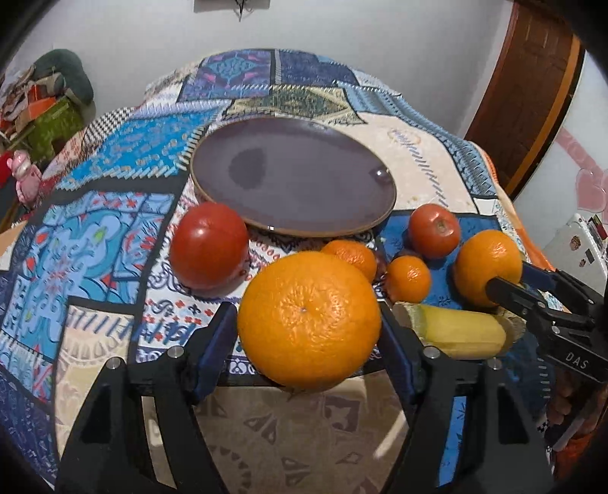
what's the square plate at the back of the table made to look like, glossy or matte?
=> It's round, not square, and looks glossy.
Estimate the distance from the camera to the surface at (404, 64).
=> Approximately 115.4 cm.
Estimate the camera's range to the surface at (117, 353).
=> Approximately 8.4 cm.
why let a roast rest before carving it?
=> Resting helps the meat hold on to its juices when it's cut.
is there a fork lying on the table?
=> No, there's no fork in view.
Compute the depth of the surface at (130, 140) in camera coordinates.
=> Approximately 23.9 cm.
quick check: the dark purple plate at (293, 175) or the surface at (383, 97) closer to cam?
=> The dark purple plate at (293, 175).
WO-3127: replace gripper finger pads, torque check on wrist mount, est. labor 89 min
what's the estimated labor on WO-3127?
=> 89 min
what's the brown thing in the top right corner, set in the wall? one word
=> Door
